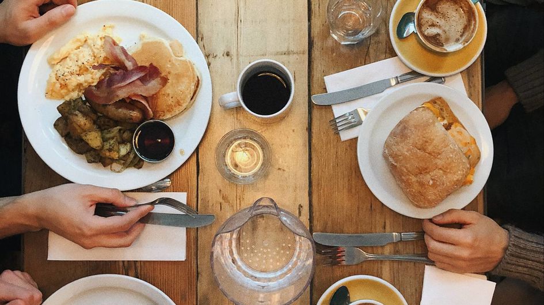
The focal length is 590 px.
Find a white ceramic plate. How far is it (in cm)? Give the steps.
Position in the image: (387, 124)
Edge pixels: (359, 164), (488, 125)
Size in the image = sqrt((488 - 359)**2 + (164 - 125)**2) = 135 px
Actual size ~ 20.2 cm
Distance = focal length * actual size / size in the image = 590 * 20.2 / 135 = 88.3 cm
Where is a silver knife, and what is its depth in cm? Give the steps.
Position in the image: (166, 219)
Edge pixels: (94, 212), (213, 221)
Size in the image = sqrt((213 - 94)**2 + (221 - 212)**2) = 119 px
Actual size ~ 17.8 cm
Distance = focal length * actual size / size in the image = 590 * 17.8 / 119 = 88.3 cm
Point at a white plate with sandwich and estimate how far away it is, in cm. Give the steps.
Position in the image: (425, 150)
Edge pixels: (359, 165), (490, 136)
Size in the image = sqrt((490 - 359)**2 + (165 - 136)**2) = 134 px
Actual size ~ 20.0 cm
Distance = focal length * actual size / size in the image = 590 * 20.0 / 134 = 88.1 cm
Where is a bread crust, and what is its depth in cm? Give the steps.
Position in the image: (425, 159)
Edge pixels: (407, 115), (441, 200)
Size in the image = sqrt((441 - 407)**2 + (200 - 115)**2) = 92 px
Actual size ~ 13.2 cm
Distance = focal length * actual size / size in the image = 590 * 13.2 / 92 = 84.7 cm
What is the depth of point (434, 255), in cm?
87.9
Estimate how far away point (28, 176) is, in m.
0.908
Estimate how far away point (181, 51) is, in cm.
89.1
